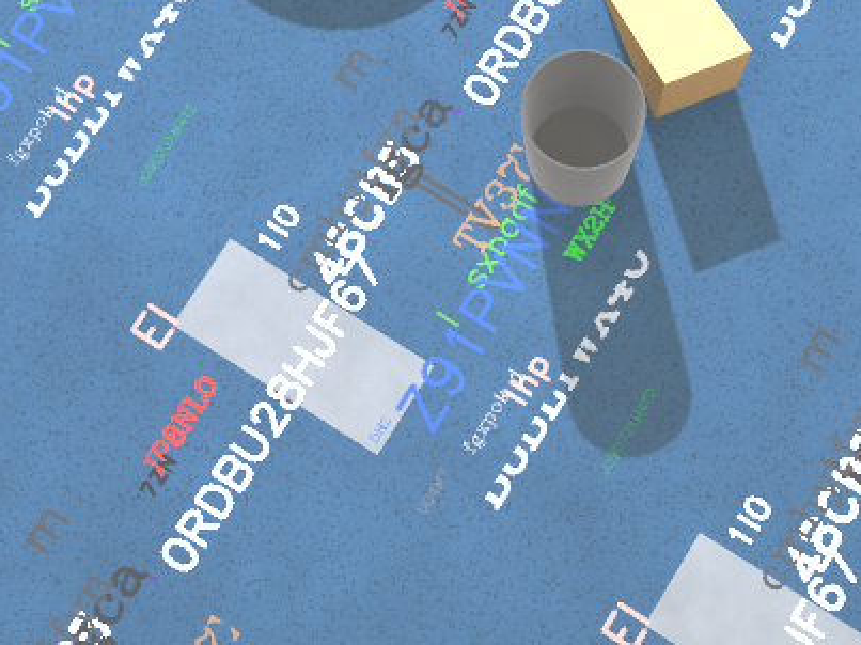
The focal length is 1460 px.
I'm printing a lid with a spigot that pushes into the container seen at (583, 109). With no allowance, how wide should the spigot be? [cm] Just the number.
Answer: 5.1
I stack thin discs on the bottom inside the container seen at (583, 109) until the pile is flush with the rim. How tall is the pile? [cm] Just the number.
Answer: 7.9
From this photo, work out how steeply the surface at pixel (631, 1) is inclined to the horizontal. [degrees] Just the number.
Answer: 36
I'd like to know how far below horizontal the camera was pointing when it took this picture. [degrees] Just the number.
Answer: 81
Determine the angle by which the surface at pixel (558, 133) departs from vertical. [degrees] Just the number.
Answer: 90
